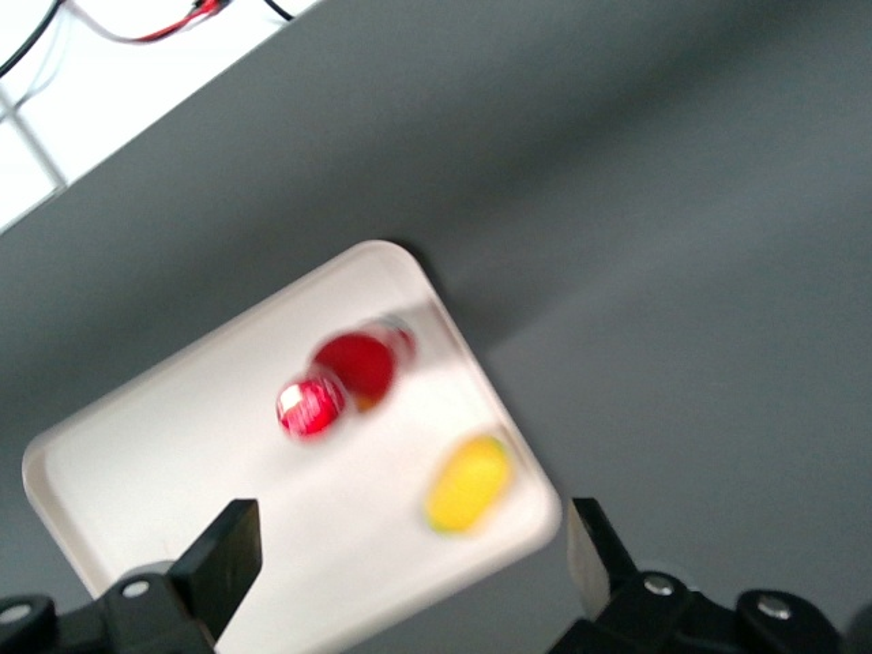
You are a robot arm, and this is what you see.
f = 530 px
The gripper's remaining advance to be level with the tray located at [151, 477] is 25.8 cm.
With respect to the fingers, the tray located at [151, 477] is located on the left.
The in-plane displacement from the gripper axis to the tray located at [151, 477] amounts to 22.9 cm to the left and 10.3 cm down.
